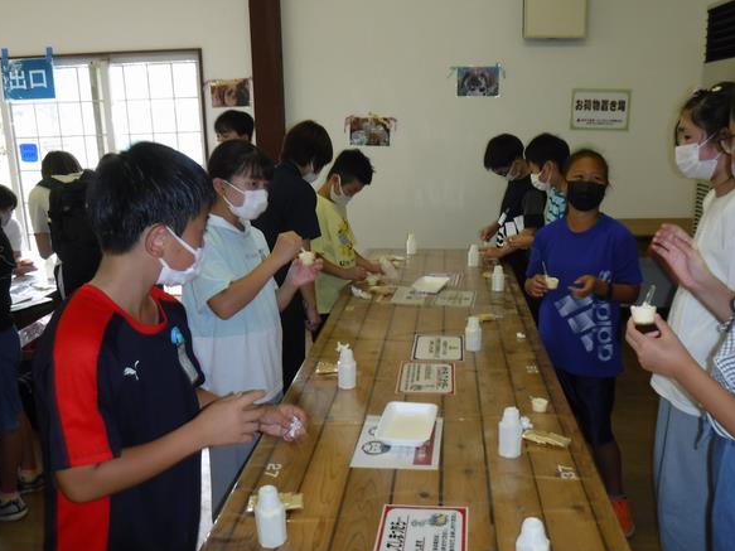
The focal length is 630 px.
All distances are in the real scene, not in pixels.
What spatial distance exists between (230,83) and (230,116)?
1685 mm

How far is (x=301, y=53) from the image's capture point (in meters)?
5.00

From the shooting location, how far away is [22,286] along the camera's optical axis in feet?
12.6

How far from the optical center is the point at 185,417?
1.32 m

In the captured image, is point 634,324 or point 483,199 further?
point 483,199

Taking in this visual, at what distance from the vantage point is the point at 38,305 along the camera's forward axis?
344 centimetres

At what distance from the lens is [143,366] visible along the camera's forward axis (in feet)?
3.96

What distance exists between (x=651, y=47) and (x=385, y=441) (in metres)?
4.37

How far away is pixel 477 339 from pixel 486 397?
0.38 meters

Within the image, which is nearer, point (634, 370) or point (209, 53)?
point (634, 370)

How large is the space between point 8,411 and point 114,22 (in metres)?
3.66

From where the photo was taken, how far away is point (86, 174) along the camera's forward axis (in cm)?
265

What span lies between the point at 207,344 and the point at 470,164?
141 inches

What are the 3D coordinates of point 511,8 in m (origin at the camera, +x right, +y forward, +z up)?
(1.09, 4.74, 2.02)

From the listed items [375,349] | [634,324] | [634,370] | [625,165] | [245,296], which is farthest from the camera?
[625,165]

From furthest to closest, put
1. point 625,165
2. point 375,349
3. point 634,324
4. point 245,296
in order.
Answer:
point 625,165 > point 375,349 > point 245,296 > point 634,324

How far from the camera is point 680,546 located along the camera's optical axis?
1.92 metres

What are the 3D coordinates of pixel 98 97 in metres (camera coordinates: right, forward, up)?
(-2.24, 5.31, 1.48)

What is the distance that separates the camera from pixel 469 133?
4.98 meters

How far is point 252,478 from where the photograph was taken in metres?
1.37

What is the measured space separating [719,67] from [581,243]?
2.43 meters

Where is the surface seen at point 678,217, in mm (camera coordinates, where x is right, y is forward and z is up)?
(2471, 4948, 460)
